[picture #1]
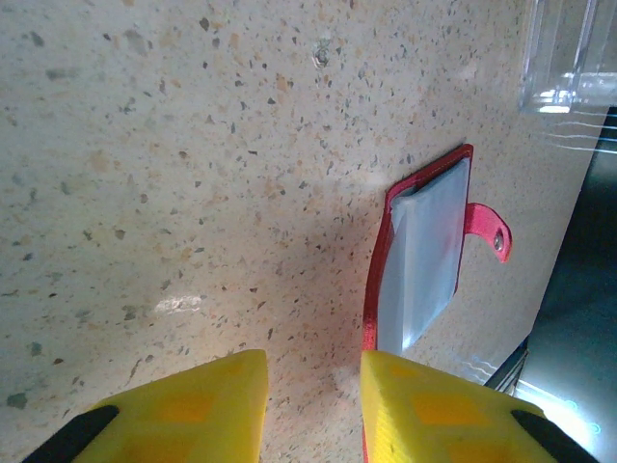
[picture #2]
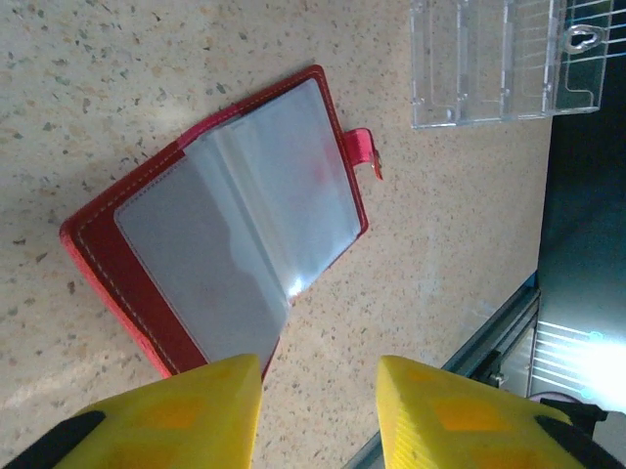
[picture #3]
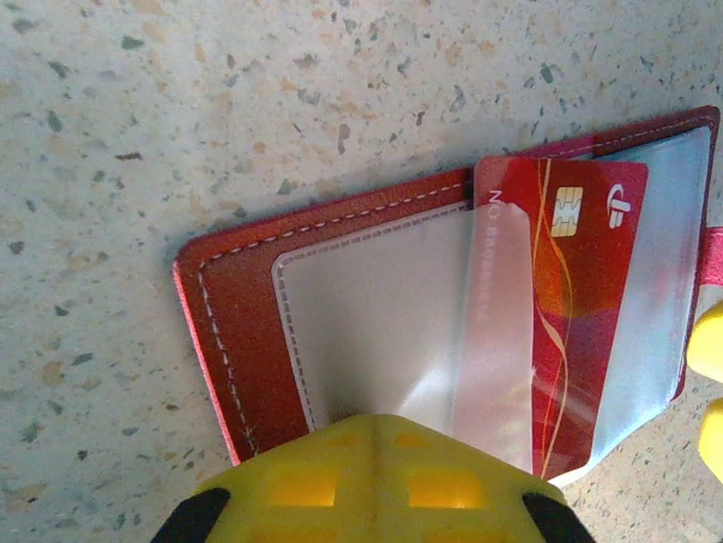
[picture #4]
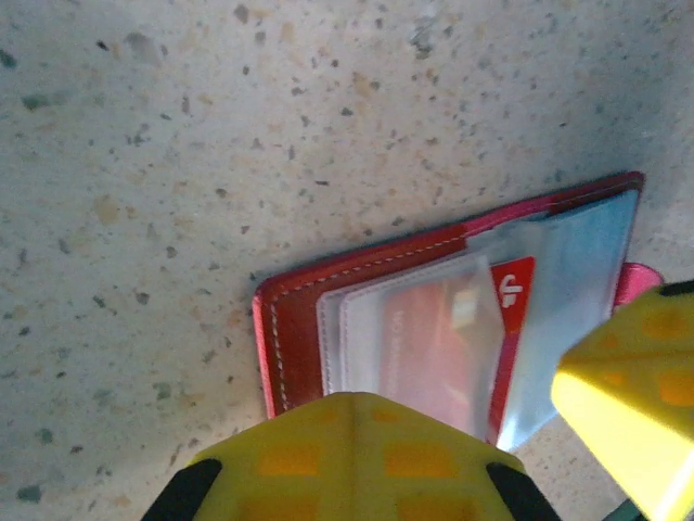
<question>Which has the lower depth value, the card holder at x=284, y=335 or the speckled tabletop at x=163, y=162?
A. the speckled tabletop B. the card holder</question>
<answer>A.</answer>
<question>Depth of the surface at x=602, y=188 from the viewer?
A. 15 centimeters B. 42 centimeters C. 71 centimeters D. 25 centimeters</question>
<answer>A.</answer>
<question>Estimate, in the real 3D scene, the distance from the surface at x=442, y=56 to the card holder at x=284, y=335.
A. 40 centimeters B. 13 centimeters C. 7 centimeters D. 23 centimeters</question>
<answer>C.</answer>
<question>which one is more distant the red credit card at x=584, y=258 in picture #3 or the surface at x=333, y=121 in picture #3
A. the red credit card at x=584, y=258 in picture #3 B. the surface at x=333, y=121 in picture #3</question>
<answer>A.</answer>
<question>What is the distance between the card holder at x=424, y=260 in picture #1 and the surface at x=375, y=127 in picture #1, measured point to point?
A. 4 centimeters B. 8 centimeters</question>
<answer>B.</answer>
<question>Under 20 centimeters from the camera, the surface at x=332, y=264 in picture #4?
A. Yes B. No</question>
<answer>A.</answer>
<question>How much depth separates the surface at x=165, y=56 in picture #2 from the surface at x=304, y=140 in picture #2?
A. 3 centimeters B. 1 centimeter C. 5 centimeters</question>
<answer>C.</answer>
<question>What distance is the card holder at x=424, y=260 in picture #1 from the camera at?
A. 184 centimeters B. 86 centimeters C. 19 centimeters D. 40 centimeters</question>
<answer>C.</answer>
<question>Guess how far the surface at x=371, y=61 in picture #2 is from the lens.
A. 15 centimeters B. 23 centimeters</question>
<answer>B.</answer>
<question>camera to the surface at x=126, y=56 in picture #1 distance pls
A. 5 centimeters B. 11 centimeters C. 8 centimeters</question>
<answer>C.</answer>
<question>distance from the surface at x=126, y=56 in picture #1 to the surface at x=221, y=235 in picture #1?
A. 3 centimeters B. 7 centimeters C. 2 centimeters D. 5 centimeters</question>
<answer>D.</answer>
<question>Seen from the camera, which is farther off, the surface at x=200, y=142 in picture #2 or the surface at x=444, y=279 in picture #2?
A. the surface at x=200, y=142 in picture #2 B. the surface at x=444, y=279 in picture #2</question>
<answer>B.</answer>
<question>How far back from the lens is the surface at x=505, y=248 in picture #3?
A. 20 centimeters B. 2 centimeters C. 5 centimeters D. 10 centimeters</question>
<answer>D.</answer>
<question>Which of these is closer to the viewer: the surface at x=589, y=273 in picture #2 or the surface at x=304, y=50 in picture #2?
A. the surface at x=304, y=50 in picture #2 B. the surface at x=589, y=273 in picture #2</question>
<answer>A.</answer>
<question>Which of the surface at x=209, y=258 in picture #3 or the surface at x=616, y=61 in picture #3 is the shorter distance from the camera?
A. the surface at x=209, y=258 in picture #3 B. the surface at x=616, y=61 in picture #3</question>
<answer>A.</answer>
